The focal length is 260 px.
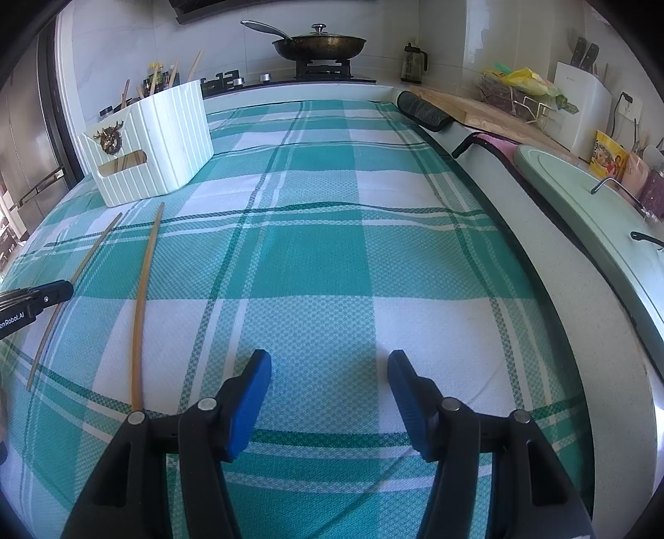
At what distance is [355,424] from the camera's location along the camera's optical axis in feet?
0.352

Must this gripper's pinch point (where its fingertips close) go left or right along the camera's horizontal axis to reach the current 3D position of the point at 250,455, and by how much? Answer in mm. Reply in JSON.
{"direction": "left", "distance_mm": 37}

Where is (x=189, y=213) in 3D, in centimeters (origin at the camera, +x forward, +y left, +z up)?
(22.1, 13.8, 7.3)

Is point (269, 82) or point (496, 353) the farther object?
point (269, 82)

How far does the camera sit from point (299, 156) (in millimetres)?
295

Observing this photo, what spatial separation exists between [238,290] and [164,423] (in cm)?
10.6

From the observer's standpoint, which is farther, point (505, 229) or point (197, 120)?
point (197, 120)

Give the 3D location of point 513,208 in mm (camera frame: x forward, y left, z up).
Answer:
(165, -155, 65)

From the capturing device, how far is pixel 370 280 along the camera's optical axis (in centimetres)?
16.2

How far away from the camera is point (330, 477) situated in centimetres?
9.1

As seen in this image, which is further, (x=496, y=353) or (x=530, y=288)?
(x=530, y=288)

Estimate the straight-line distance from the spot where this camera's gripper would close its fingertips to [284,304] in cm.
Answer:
4.4

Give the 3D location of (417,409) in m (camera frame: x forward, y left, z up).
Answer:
(0.074, -0.030, -0.041)

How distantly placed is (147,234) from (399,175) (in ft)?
0.902

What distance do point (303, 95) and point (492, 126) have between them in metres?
0.527

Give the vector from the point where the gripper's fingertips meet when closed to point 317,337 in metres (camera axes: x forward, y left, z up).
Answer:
(0.009, 0.007, 0.009)

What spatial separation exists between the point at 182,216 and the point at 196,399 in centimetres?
18.4

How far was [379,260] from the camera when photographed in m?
0.173

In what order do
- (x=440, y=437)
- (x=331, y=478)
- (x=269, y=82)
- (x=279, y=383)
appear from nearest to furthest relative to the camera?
(x=440, y=437) < (x=331, y=478) < (x=279, y=383) < (x=269, y=82)

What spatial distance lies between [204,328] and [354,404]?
0.098m

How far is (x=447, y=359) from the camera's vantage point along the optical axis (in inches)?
4.91

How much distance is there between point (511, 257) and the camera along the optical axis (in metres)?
0.169

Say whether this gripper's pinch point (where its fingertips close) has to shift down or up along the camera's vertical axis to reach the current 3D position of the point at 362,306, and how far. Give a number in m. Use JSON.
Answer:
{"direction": "up", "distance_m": 0.025}

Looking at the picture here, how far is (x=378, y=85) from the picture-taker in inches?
20.24

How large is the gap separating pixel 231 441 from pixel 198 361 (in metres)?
0.079

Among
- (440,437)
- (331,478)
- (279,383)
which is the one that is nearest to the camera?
(440,437)

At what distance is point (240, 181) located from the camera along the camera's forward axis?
0.842 ft
